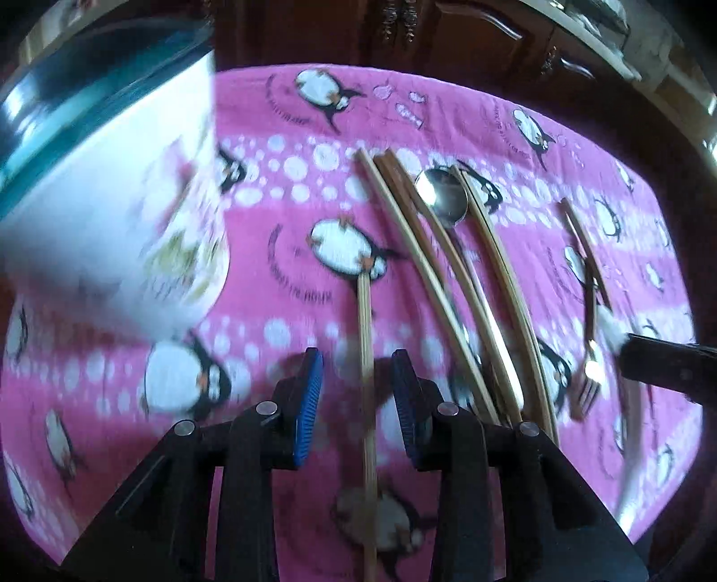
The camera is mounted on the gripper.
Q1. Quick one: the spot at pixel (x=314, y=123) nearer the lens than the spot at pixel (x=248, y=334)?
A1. no

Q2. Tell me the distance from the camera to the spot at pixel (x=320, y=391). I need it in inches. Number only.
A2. 5

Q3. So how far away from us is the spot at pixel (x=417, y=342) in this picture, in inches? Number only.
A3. 5

